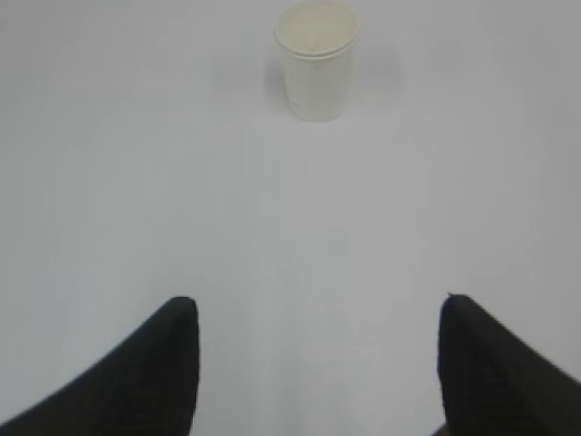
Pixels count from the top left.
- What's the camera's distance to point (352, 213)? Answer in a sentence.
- Point (352, 213) has a depth from the camera of 39.6 cm.
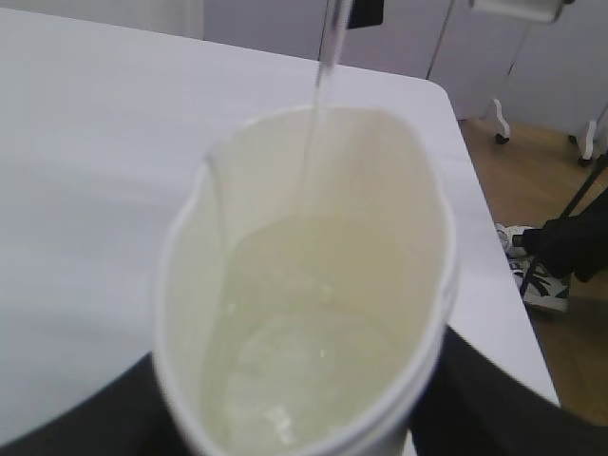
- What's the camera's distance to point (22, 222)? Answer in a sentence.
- Point (22, 222) has a depth from the camera of 25.9 cm.
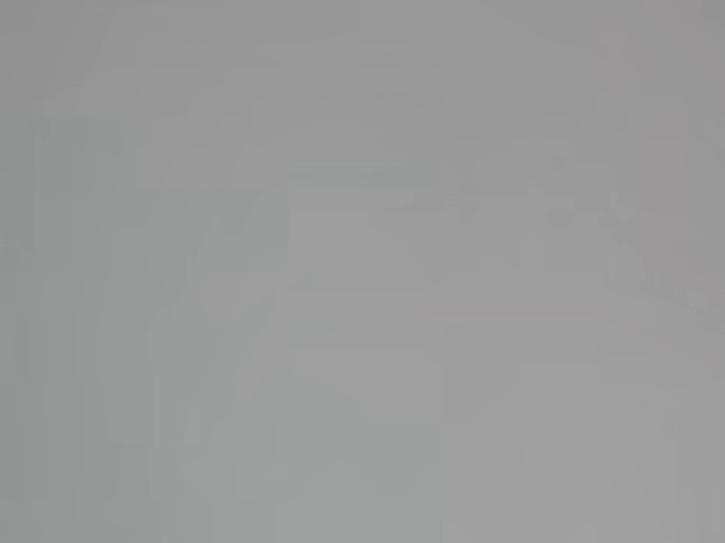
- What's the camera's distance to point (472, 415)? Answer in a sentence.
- Point (472, 415) has a depth from the camera of 58.8 cm.
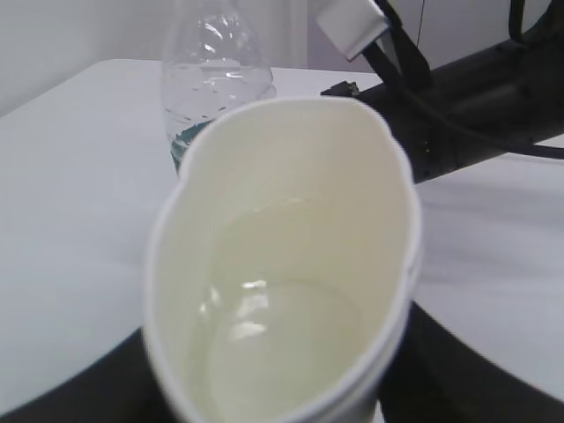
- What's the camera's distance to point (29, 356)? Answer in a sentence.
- Point (29, 356) has a depth from the camera of 22.1 cm.
